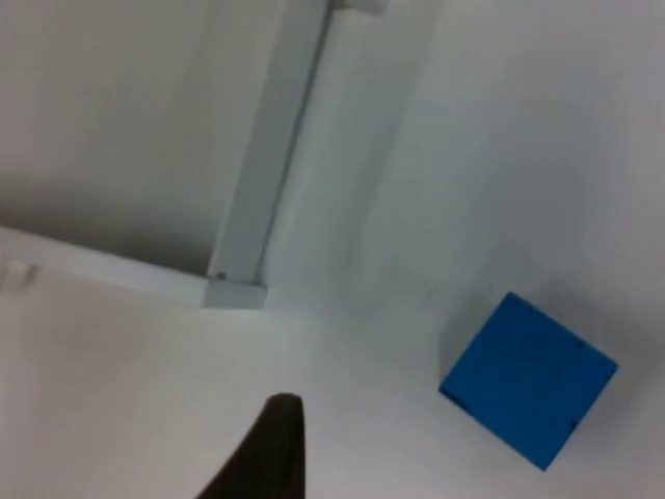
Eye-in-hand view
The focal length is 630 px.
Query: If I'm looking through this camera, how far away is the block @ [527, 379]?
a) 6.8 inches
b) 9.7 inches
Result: b
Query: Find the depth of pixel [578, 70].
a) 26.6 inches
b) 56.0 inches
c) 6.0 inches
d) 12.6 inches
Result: d
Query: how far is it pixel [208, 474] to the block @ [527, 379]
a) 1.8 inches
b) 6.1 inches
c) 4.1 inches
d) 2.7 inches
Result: b
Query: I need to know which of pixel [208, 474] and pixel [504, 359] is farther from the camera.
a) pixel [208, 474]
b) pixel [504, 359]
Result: a
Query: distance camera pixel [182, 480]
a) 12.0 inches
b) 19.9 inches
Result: a
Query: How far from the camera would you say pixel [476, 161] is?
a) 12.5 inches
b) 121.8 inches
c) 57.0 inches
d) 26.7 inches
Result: a
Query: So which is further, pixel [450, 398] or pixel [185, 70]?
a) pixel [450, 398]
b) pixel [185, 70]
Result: b
